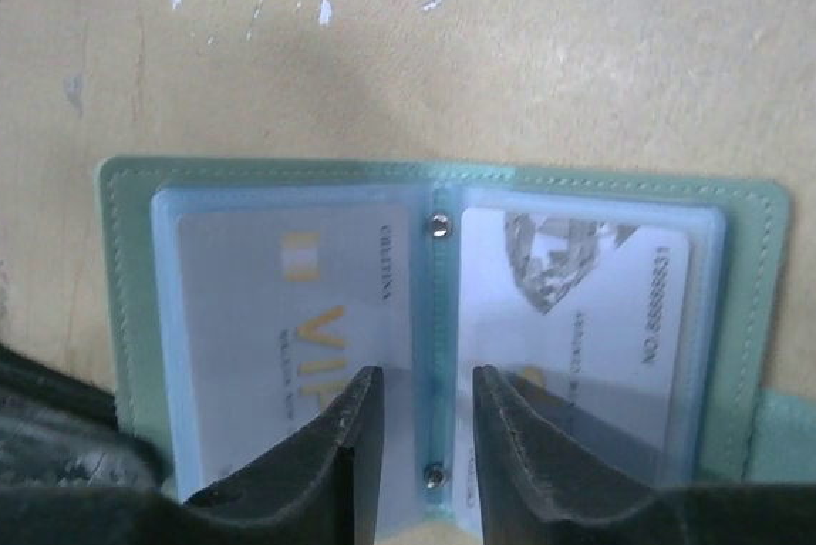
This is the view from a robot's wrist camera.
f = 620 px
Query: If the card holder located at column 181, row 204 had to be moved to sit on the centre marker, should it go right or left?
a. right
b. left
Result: a. right
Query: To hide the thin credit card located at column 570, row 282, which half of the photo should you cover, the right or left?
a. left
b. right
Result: b. right
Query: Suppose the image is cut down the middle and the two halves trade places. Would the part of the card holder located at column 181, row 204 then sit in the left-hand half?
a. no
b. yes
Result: a. no
